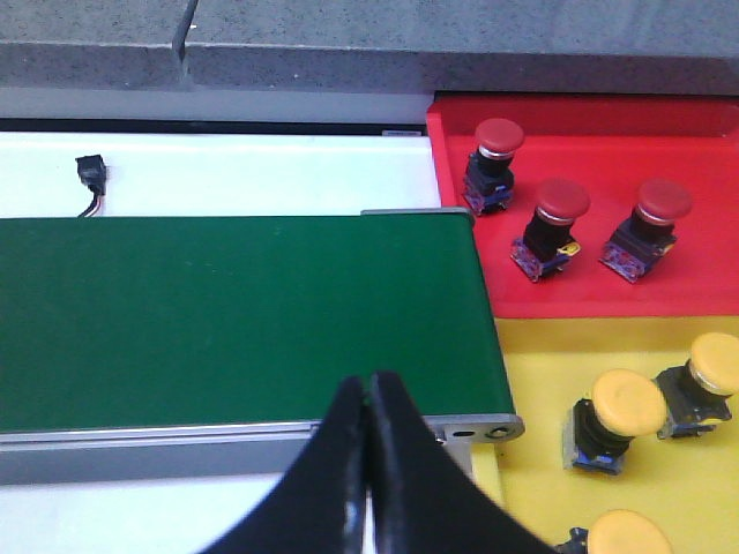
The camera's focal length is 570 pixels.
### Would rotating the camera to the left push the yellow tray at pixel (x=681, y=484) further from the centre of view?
Yes

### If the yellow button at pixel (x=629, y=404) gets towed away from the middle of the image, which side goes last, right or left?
Left

